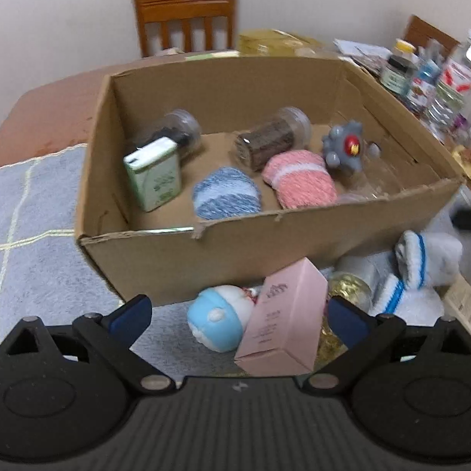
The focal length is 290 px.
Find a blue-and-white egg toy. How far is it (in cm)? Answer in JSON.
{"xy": [220, 312], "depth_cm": 17.7}
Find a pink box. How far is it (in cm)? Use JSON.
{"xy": [282, 333], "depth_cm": 14.6}
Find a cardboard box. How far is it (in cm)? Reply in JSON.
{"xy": [165, 254], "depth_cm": 15.2}
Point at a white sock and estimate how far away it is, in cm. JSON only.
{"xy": [429, 257], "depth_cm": 19.4}
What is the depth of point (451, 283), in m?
0.215
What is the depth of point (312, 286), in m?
0.182
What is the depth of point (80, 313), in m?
0.209
